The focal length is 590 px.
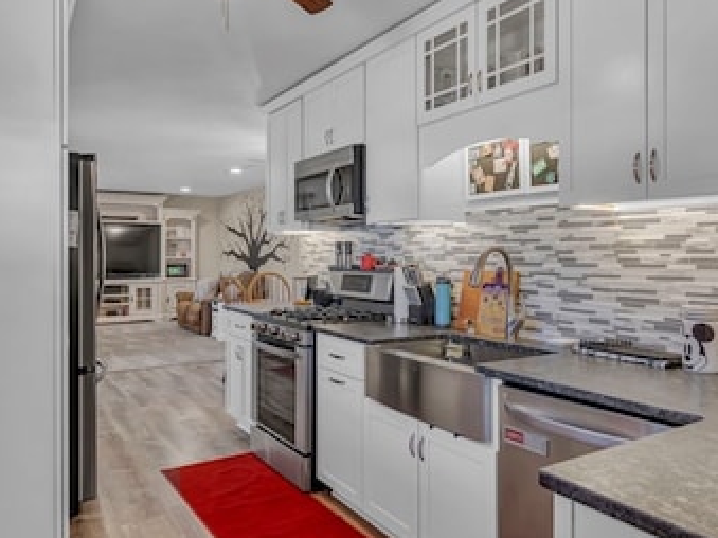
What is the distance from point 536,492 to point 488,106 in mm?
1547

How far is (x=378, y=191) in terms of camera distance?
10.6 ft

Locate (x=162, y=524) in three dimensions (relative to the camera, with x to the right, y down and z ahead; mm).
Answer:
(-921, 1204, 2805)

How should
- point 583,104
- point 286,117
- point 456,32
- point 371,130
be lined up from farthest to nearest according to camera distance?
point 286,117 → point 371,130 → point 456,32 → point 583,104

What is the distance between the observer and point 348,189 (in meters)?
3.37

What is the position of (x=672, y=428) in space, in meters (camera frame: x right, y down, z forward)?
(0.72, 0.37, 1.32)

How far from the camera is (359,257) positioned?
4045mm

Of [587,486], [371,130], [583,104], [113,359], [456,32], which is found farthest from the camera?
[113,359]

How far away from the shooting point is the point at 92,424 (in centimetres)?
302

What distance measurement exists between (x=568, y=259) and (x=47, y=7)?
90.5 inches

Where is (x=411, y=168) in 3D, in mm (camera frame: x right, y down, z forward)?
(273, -503, 2981)

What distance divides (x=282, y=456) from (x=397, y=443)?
1121mm

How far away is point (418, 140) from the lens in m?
2.94

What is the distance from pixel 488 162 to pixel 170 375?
4.49 meters

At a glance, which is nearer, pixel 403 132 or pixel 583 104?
pixel 583 104

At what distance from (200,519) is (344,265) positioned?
75.1 inches

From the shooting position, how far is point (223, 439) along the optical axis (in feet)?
13.4

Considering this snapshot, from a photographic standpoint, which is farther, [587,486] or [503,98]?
[503,98]

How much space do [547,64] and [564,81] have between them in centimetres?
11

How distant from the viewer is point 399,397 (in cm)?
241

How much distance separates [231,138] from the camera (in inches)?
231

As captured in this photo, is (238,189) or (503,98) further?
(238,189)

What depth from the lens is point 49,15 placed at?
232cm
